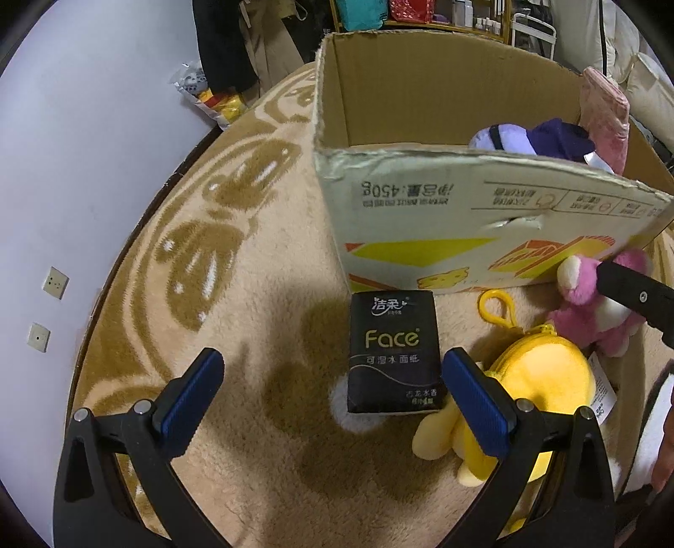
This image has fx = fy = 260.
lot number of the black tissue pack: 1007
Quick sanity check: the rug at 261,269 more than 33 cm out from the camera? (Y/N) N
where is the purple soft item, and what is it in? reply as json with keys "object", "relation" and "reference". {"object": "purple soft item", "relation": "in", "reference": "cardboard box"}
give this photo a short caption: gripper over a tissue pack and plush toys
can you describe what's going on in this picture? a dark two-fingered gripper with blue pads is reaching over a fuzzy tan and brown blanket, with a black tissue pack between its fingers. an open cardboard box with soft things inside sits behind it, and a yellow plush and a pink plush lie nearby. there's a pale wall with two outlets on the left and some household clutter in the back.
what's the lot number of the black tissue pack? the black tissue pack's lot number is 1007.
